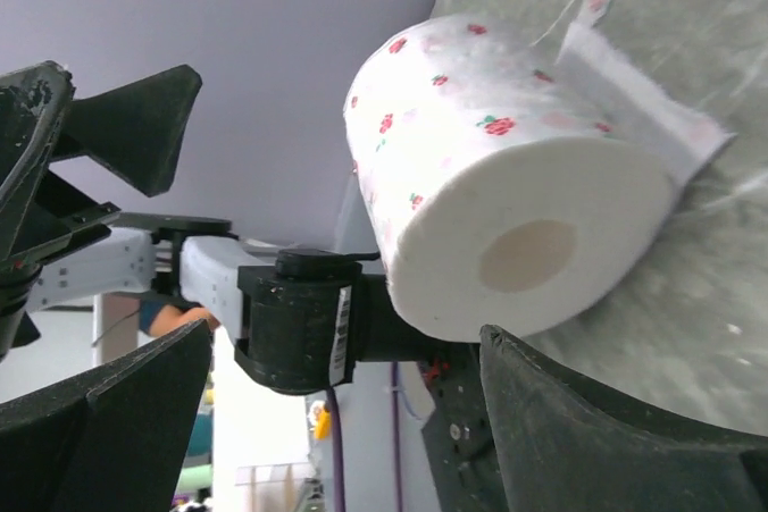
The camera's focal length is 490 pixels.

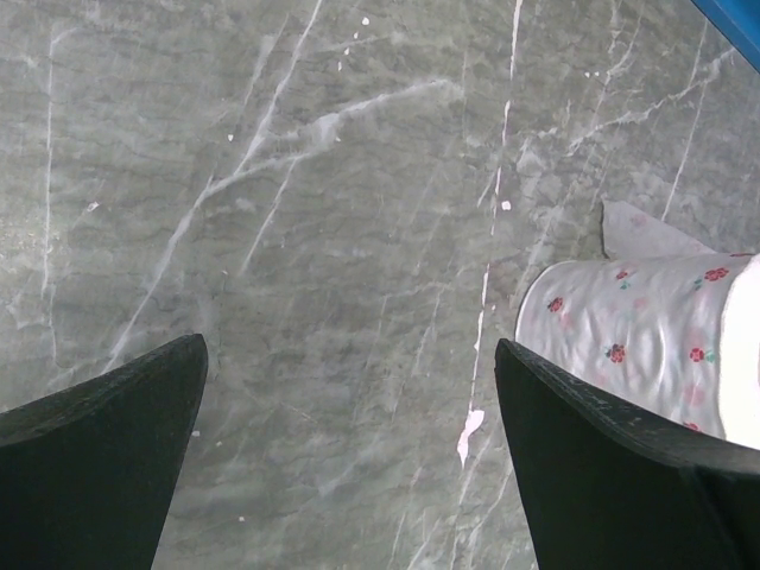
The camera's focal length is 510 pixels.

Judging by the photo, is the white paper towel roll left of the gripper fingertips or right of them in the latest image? Right.
